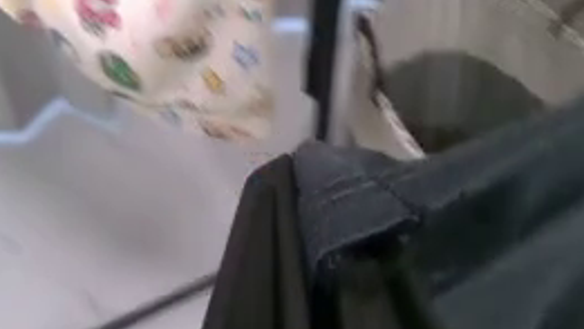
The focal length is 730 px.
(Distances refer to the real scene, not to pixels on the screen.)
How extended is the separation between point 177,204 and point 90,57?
0.732 meters

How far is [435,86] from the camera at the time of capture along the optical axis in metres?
1.343

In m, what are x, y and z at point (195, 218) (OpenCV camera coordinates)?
(-0.185, 0.103, 1.377)

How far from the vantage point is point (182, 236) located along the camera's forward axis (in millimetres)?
1349

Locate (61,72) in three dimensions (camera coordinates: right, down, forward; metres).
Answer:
(-0.478, -0.189, 1.487)

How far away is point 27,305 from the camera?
122.6 cm

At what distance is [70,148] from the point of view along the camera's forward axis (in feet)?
4.878

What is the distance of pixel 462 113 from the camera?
4.437ft

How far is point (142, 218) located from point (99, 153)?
201 millimetres

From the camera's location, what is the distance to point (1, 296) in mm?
1234

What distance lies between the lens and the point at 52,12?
2.265 ft

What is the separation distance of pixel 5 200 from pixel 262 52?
0.914 meters

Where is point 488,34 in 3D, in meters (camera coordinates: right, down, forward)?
(0.323, -0.213, 1.243)

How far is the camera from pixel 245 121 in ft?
2.366

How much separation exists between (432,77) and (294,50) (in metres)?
0.481

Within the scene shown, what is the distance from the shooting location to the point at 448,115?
1.369m

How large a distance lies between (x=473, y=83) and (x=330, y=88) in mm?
448

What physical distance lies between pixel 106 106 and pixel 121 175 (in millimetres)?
173
